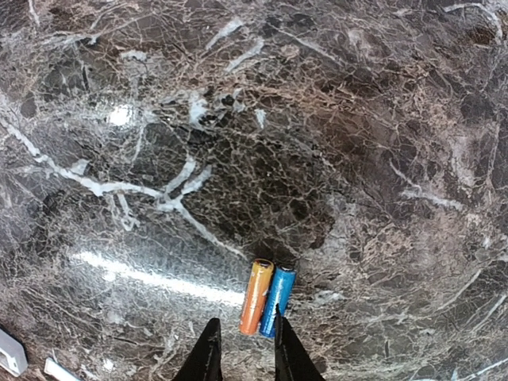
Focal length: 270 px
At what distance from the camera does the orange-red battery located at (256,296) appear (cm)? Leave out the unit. 13.0
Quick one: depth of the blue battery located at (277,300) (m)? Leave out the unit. 0.130
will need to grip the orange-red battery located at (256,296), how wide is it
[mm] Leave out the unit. 11
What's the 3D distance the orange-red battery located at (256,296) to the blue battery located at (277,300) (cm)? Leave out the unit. 1.1
